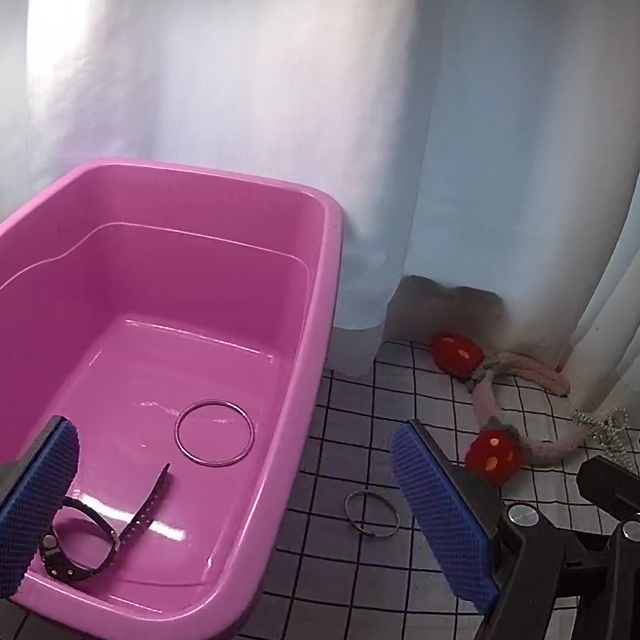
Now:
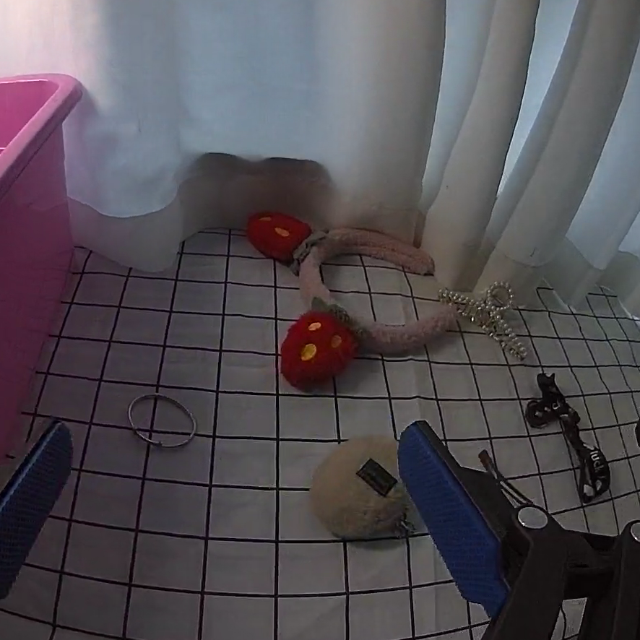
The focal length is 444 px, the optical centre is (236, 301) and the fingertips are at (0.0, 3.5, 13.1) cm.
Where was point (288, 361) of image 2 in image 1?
[476, 470]
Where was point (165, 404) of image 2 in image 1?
[374, 499]
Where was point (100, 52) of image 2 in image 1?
[373, 188]
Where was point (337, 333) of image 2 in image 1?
[510, 448]
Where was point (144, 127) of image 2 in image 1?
[390, 257]
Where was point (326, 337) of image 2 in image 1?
[503, 452]
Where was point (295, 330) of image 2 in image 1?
[478, 443]
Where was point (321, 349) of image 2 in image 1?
[500, 461]
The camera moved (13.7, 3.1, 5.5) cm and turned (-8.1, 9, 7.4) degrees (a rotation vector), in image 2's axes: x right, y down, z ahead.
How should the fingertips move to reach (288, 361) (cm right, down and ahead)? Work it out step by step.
In image 1: (476, 470)
Lens distortion: too large to triangulate
Depth ~ 33.7 cm
Right of the camera = (x - centre x) * depth / focal length = (288 - 236) * 33.7 / 444 = 3.9 cm
Down from the camera = (y - centre y) * depth / focal length = (361 - 301) * 33.7 / 444 = 4.6 cm
Offset = (right, down, depth) - fingertips = (3.9, 4.6, 33.7) - (0.0, 3.5, 13.1) = (3.9, 1.1, 20.6) cm
Would the fingertips close on that exact spot? no
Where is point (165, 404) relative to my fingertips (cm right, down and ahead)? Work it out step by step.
In image 1: (374, 499)
Lens distortion: too large to triangulate
Depth ~ 33.6 cm
Right of the camera ~ -5.5 cm
Down from the camera ~ 8.0 cm
Offset = (right, down, depth) - fingertips = (-5.5, 8.0, 33.6) - (0.0, 3.5, 13.1) = (-5.5, 4.5, 20.5) cm
Would the fingertips close on that exact spot? no
